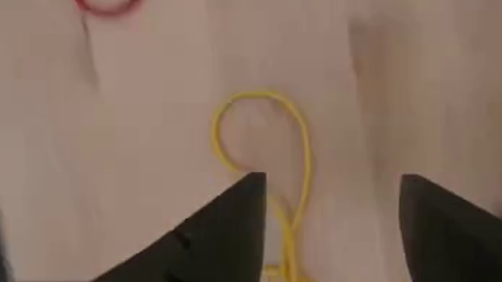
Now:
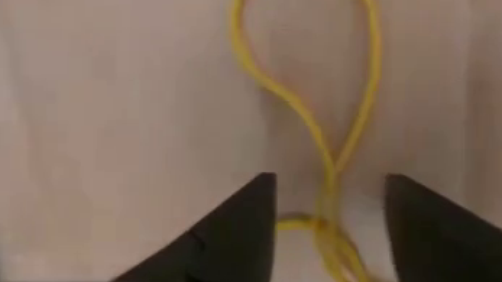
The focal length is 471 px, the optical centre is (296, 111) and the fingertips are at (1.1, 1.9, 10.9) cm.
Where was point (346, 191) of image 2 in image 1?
[302, 245]
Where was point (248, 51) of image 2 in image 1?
[222, 151]
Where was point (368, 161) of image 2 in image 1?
[312, 222]
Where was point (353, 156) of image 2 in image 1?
[303, 219]
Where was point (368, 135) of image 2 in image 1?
[309, 204]
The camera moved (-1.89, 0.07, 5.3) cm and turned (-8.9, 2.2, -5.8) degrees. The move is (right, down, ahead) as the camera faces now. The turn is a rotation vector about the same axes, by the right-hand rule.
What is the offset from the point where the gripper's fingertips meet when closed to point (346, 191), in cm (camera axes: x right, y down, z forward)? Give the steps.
Match in image 1: (302, 245)
Lens distortion: small
Corrected for the turn = (302, 245) rotated by (8.9, -2.2, 5.8) degrees = (274, 168)
Disparity in x = 274 − 346 = -72 px
Pixels from centre = 274 − 296 = -22 px
Depth = (focal length × move right − pixels from centre × move ahead) / disparity = (471 × (-1.89) − (-22) × 5.3) / (-72) = (-890.19 − (-116.6)) / (-72) = -773.59 / (-72) = 10.7 cm
Right of the camera = (x − centre x) × depth / focal length = (346 − 296) × 10.7 / 471 = 1.1 cm
Down from the camera = (y − centre y) × depth / focal length = (191 − 111) × 10.7 / 471 = 1.8 cm
From the fingertips = (right, down, depth) − fingertips = (1.1, 1.8, 10.7) − (1.1, 1.9, 10.9) = (0.0, -0.1, -0.2) cm
If I closed now, would that point be between the fingertips? yes
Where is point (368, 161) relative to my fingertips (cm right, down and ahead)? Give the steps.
Match in image 1: (312, 222)
Lens distortion: small
Corrected for the turn = (312, 222) rotated by (8.9, -2.2, 5.8) degrees = (286, 147)
Disparity in x = 286 − 368 = -82 px
Pixels from centre = 286 − 296 = -10 px
Depth = (focal length × move right − pixels from centre × move ahead) / disparity = (471 × (-1.89) − (-10) × 5.3) / (-82) = (-890.19 − (-53)) / (-82) = -837.19 / (-82) = 10.2 cm
Right of the camera = (x − centre x) × depth / focal length = (368 − 296) × 10.2 / 471 = 1.6 cm
Down from the camera = (y − centre y) × depth / focal length = (161 − 111) × 10.2 / 471 = 1.1 cm
From the fingertips = (right, down, depth) − fingertips = (1.6, 1.1, 10.2) − (1.1, 1.9, 10.9) = (0.5, -0.8, -0.7) cm
If I closed now, would that point be between the fingertips? yes
